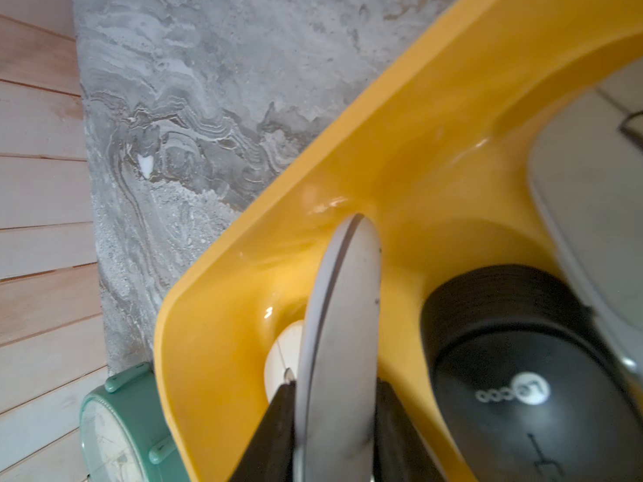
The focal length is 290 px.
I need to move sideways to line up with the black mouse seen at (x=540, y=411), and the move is 0.06 meters to the right.
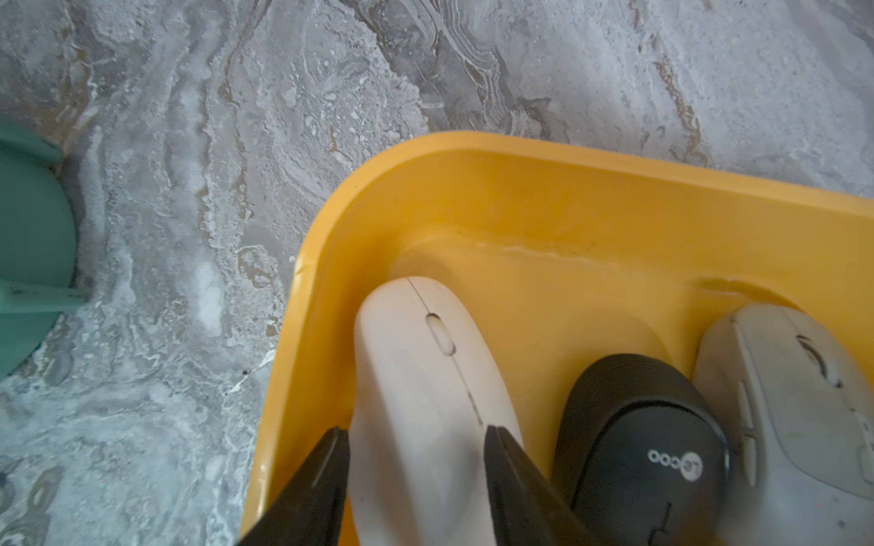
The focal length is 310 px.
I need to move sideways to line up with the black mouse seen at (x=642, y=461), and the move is 0.07 meters to the right.
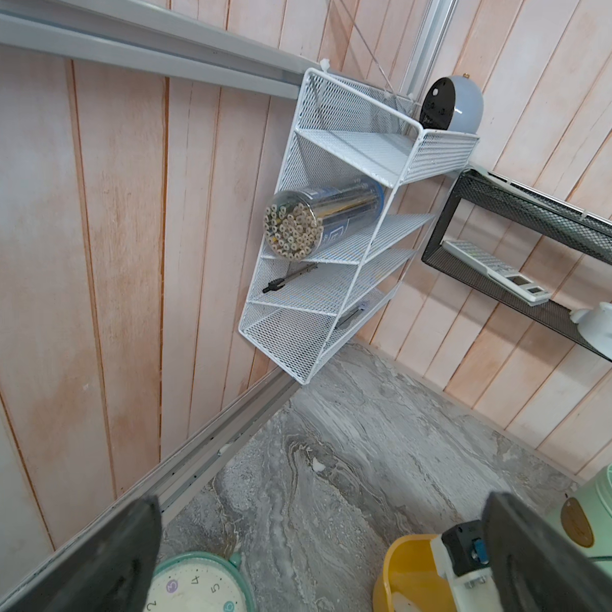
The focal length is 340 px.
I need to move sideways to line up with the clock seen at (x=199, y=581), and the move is 0.12 meters to the left.
